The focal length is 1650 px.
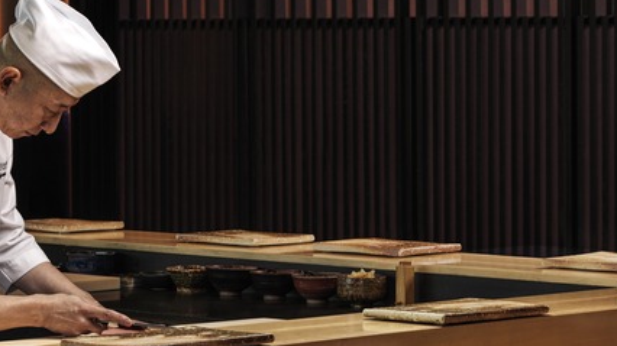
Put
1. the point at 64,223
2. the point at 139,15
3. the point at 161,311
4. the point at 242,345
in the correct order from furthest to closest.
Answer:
the point at 139,15, the point at 64,223, the point at 161,311, the point at 242,345

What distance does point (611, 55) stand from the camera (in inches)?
262

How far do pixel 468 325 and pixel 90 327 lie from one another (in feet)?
2.40

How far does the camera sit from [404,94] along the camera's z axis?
711 centimetres

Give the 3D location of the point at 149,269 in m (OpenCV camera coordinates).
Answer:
(-0.47, 0.28, 4.84)

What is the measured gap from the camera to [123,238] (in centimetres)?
503

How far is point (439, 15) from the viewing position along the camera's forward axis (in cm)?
705

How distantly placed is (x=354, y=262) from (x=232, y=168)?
3364 millimetres

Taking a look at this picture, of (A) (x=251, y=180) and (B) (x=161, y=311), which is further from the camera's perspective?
(A) (x=251, y=180)

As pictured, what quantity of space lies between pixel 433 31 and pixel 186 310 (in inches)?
121

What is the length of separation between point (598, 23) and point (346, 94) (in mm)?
1197

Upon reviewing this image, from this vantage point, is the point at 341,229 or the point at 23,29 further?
the point at 341,229

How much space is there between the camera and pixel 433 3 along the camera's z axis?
278 inches

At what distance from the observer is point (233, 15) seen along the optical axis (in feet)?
25.1

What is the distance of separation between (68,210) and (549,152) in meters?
2.57

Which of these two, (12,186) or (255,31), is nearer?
(12,186)

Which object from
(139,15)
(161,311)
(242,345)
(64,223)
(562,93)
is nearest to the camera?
(242,345)

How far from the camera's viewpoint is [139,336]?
2769 mm

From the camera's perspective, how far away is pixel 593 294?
12.2 feet

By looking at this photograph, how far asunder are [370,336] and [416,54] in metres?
4.24

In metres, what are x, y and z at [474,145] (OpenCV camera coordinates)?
(0.70, -0.12, 6.98)

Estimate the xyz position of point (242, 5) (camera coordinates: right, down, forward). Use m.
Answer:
(-0.30, -0.78, 7.64)

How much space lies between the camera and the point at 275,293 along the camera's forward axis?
14.0 ft
